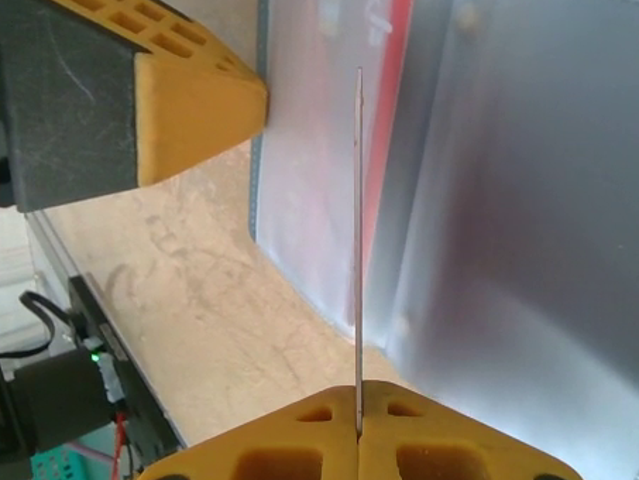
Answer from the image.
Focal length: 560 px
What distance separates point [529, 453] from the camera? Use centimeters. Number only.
6.8
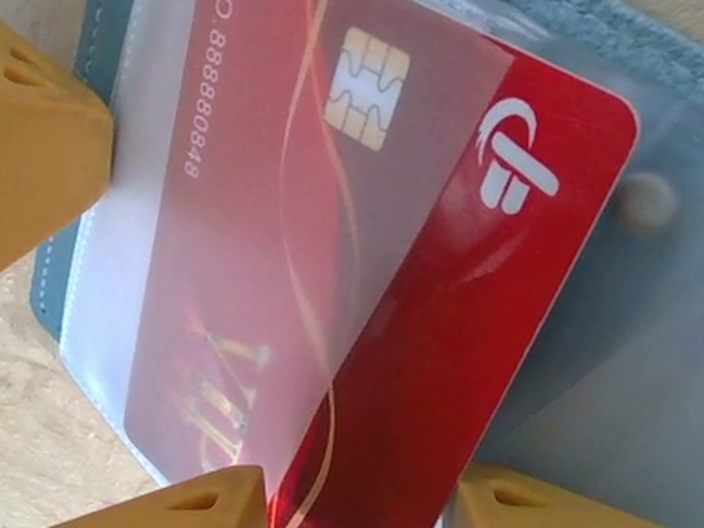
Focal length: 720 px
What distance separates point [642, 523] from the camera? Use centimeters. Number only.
7.4
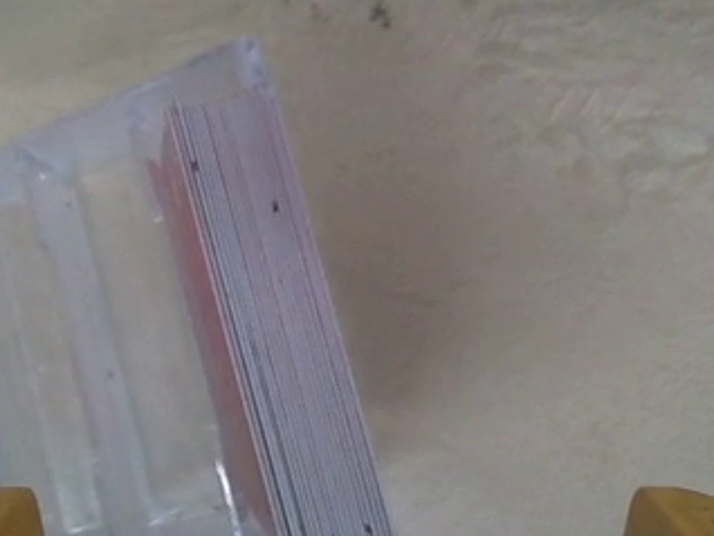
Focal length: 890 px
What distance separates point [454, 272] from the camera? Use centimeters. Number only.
22.9
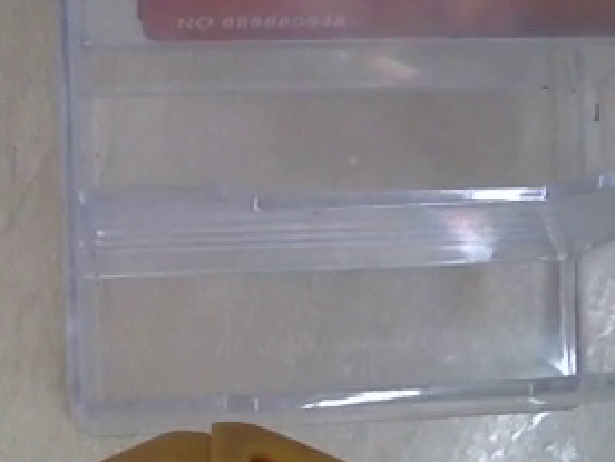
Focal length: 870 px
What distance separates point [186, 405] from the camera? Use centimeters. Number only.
17.8
